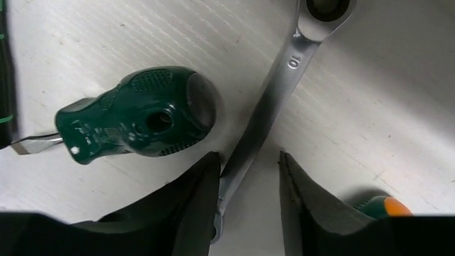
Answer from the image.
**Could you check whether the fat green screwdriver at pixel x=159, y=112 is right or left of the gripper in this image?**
left

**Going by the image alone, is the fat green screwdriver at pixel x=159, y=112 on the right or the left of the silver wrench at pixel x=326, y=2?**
left

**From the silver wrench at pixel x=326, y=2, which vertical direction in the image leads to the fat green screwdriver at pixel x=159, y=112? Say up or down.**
down

